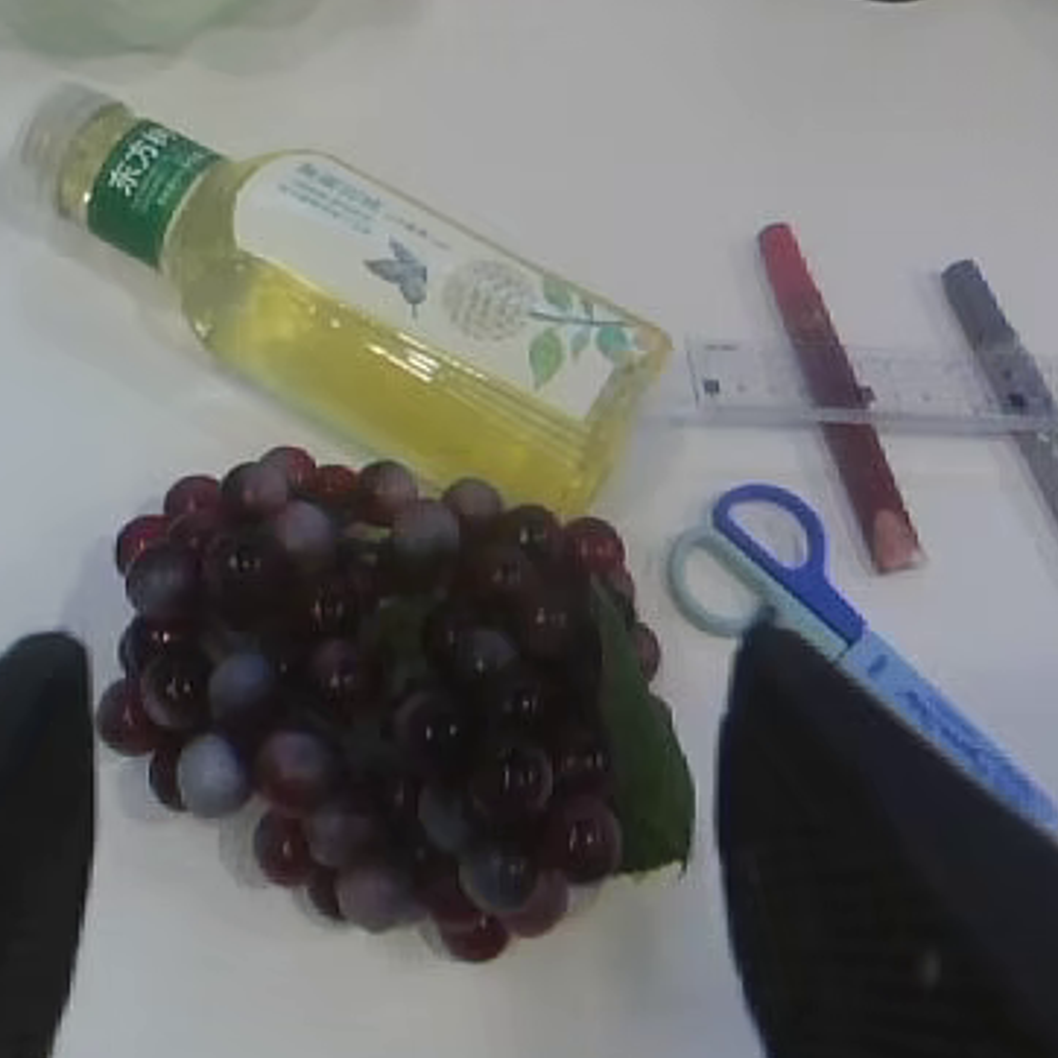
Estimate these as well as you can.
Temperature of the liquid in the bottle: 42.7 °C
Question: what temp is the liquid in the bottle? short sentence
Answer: The liquid in the bottle is at 42.7 °C.

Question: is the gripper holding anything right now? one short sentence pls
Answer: No, the gripper's jaws are open and it isn't holding anything.

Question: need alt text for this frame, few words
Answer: Grapes, bottle, scissors and markers on white table

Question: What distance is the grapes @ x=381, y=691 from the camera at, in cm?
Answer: 34.4 centimeters

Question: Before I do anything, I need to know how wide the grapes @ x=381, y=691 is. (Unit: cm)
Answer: 14.0 centimeters

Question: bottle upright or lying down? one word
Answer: Lying

